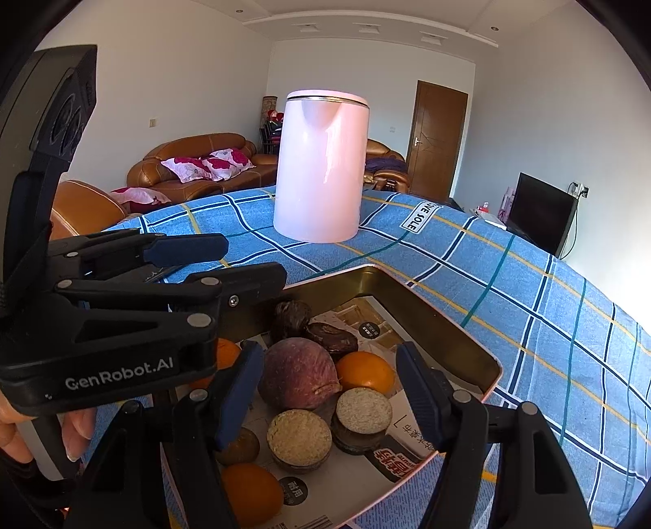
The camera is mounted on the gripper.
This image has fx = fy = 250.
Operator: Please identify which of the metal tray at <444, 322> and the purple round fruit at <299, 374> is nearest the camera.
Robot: purple round fruit
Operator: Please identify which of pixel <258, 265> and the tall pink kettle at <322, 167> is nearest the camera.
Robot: pixel <258, 265>
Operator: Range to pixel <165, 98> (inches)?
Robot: 70.9
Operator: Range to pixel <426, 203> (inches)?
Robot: 16.0
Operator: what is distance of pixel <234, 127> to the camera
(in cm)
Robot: 307.8
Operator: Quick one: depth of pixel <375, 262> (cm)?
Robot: 31.8
